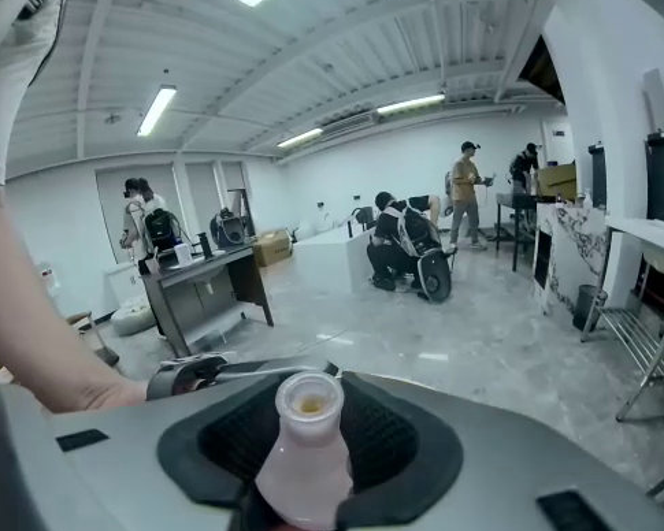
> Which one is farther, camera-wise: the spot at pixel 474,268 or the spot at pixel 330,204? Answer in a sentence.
When the spot at pixel 474,268 and the spot at pixel 330,204 are compared by camera distance, the farther is the spot at pixel 330,204.
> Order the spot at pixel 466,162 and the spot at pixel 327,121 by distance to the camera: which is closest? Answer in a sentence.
Comparing the spot at pixel 466,162 with the spot at pixel 327,121, the nearer to the camera is the spot at pixel 466,162.
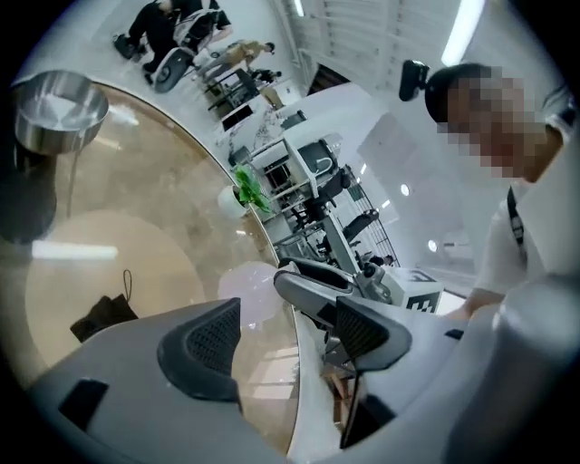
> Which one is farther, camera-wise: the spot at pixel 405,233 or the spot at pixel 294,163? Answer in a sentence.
When the spot at pixel 405,233 and the spot at pixel 294,163 are compared by camera distance, the farther is the spot at pixel 405,233.
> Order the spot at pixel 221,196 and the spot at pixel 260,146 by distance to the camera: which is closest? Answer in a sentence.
Comparing the spot at pixel 221,196 with the spot at pixel 260,146, the nearer to the camera is the spot at pixel 221,196.
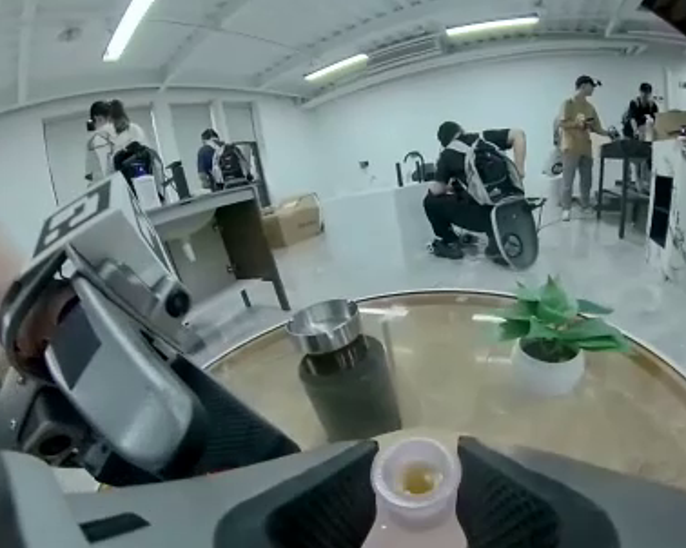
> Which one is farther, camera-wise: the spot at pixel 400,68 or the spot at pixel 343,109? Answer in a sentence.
When the spot at pixel 400,68 and the spot at pixel 343,109 are compared by camera distance, the farther is the spot at pixel 343,109.
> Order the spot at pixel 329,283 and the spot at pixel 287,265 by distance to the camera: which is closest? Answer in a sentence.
Comparing the spot at pixel 329,283 with the spot at pixel 287,265, the nearer to the camera is the spot at pixel 329,283.
